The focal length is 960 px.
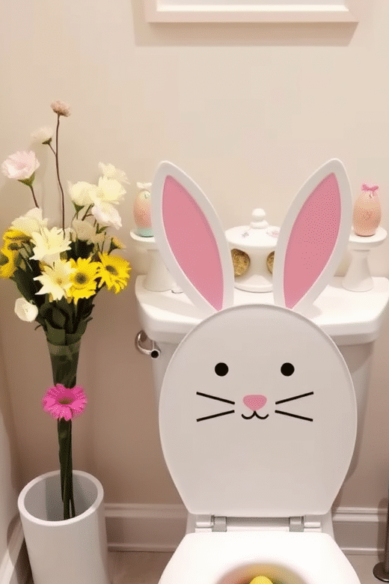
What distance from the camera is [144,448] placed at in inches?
86.9

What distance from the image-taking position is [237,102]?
1.84m

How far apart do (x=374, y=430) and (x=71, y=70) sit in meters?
1.00

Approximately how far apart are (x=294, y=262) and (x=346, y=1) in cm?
47

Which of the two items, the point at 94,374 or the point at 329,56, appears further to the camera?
the point at 94,374

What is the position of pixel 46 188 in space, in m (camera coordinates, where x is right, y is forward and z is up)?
(-0.29, 1.95, 0.21)

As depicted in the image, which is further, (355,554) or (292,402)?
(355,554)

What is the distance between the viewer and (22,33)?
5.94ft

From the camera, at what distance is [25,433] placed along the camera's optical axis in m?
2.22

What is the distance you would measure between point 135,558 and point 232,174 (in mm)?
989

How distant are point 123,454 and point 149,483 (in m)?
0.10

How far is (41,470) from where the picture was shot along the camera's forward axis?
227 centimetres

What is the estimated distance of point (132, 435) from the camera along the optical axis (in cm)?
219

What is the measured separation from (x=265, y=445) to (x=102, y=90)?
733mm

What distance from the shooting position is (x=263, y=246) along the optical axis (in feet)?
6.04

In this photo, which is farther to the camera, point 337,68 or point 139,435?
point 139,435

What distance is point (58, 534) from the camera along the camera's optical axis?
79.9 inches

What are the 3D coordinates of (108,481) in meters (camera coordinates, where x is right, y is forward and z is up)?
(-0.21, 2.26, -0.45)

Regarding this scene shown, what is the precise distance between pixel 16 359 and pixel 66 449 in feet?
0.81

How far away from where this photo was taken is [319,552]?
1.77m

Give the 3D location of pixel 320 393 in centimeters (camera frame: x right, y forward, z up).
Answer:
(23, 173, -19)
